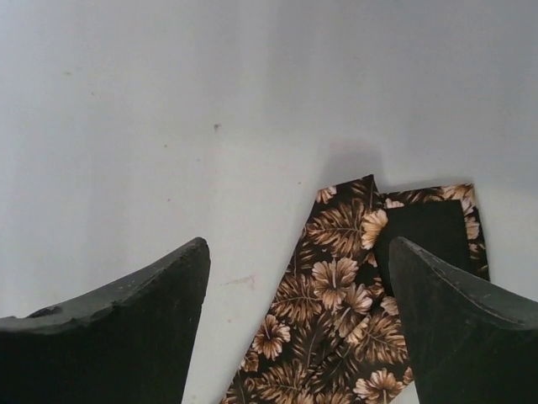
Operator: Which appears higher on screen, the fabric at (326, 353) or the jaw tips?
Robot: the jaw tips
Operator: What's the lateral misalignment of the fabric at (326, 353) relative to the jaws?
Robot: 1.6 centimetres to the right
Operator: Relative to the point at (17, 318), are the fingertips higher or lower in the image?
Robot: higher
